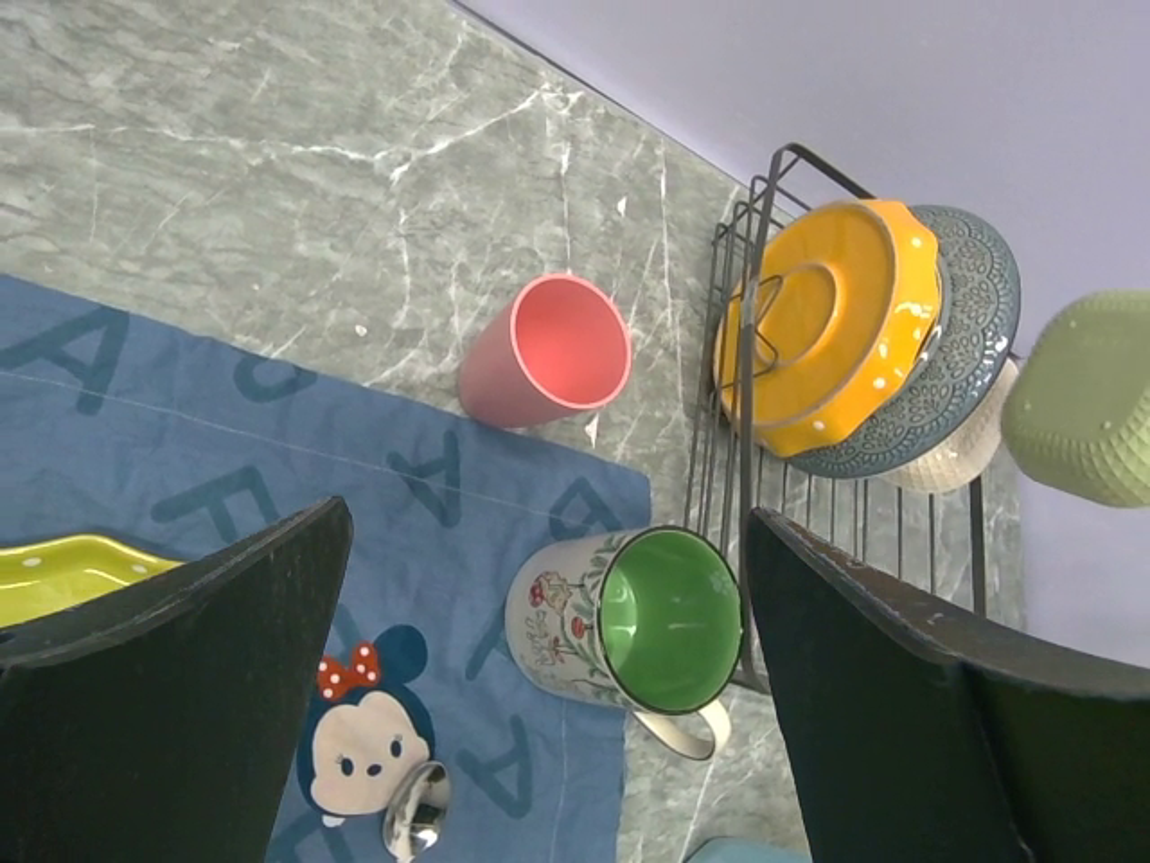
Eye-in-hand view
Query: Reading the image line by line, starting at the top like a page of text, which of the pink cup or the green-lined mug comes later?
Result: the green-lined mug
Query: Suppose the image is cut in two down the middle and only the left piece is saved. Is the part of the rack at (920,525) in the saved piece?
Result: no
